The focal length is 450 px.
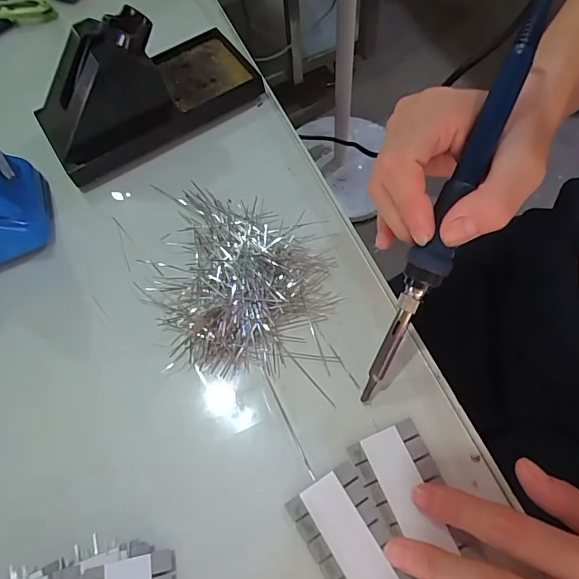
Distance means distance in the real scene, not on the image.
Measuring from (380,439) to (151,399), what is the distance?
13.2 centimetres

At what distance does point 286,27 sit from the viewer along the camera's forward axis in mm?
1281

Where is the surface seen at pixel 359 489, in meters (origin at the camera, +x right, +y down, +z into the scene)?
(0.036, 0.102, 0.228)

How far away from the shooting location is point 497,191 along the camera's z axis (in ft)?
0.672

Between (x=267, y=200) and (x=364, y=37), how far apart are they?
4.462ft

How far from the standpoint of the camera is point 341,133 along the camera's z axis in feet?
4.199

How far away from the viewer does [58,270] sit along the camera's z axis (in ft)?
0.999

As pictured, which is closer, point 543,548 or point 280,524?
point 543,548

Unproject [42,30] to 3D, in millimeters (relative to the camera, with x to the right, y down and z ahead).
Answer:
(-226, -237, 414)

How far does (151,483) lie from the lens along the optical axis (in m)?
0.243

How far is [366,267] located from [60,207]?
0.727 feet

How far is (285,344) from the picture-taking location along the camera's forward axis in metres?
0.266

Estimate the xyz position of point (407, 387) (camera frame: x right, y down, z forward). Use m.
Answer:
(0.067, 0.056, 0.253)

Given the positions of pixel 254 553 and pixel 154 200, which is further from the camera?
pixel 154 200

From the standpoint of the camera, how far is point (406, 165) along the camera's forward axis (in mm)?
202

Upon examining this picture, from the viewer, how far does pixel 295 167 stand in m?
0.322

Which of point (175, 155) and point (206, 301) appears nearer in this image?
point (206, 301)

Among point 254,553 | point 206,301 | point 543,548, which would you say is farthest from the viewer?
point 206,301

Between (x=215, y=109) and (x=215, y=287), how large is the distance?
0.491ft

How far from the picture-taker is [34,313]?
293mm

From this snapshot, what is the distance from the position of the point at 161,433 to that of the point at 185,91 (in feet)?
0.826

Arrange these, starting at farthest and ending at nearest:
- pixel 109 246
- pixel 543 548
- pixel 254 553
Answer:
pixel 109 246 > pixel 254 553 > pixel 543 548
